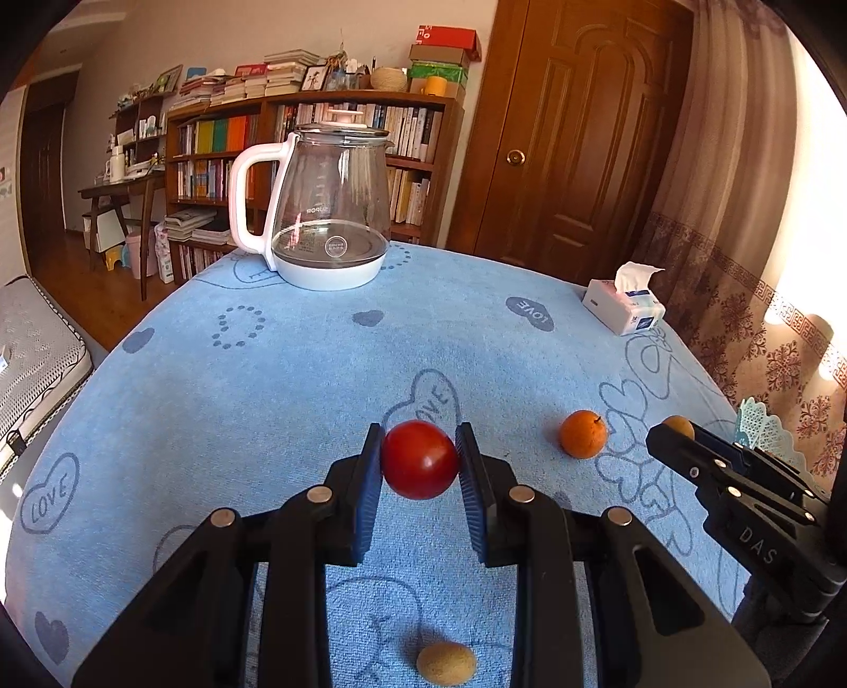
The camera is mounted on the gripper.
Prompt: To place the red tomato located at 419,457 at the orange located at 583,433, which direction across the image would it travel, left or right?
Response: right

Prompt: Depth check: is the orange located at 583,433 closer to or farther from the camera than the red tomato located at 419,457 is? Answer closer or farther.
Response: farther

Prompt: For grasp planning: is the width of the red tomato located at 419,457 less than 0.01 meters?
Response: no

